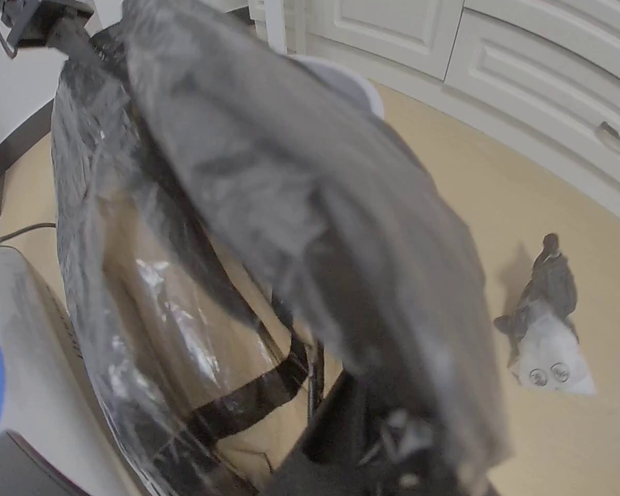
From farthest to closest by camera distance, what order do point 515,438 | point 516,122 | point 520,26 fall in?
1. point 516,122
2. point 520,26
3. point 515,438

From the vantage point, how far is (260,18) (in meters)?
0.782

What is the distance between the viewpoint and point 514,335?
0.941 feet

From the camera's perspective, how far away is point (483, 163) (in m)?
0.470

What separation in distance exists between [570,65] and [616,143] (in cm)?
18.0

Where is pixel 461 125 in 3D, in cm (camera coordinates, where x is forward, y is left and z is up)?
(53.8, -35.8, 29.6)

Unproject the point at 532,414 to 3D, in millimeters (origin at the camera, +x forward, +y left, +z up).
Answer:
(246, -273, -231)

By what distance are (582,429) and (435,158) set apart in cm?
53.9

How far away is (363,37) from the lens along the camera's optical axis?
1.864ft

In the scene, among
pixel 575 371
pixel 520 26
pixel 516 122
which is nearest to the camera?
pixel 575 371

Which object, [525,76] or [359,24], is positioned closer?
[525,76]

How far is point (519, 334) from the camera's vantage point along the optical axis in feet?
0.907

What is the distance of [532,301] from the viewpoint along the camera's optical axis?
0.883 feet

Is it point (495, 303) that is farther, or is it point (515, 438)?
point (495, 303)

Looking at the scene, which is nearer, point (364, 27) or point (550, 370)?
point (550, 370)

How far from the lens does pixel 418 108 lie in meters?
0.583

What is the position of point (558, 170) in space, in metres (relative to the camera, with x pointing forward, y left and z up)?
(0.419, -0.546, 0.165)

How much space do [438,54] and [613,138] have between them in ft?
1.360

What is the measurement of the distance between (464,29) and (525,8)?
0.135 meters

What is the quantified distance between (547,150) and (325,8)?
27.13 inches

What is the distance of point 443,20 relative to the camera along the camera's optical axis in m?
0.392

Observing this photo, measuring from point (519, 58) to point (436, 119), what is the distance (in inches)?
9.54

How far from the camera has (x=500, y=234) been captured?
0.383m
